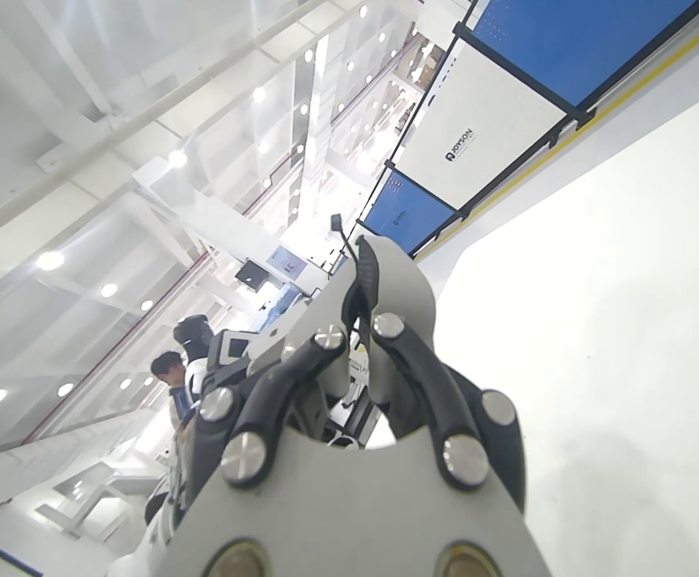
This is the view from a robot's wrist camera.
The scene depth at the spot at pixel <510, 193> is 224 cm.
From the lens, the spot at pixel <90, 361> is about 704 cm away.
The spot at pixel <202, 299> has a depth from the camera of 825 cm.
Seen from the camera, the spot at pixel <316, 254> lies further off than the spot at pixel <599, 100> by about 607 cm.
The spot at pixel <164, 265> is at a depth of 743 cm.
In this image, the depth of the spot at pixel <215, 91> is roughly 586 cm.
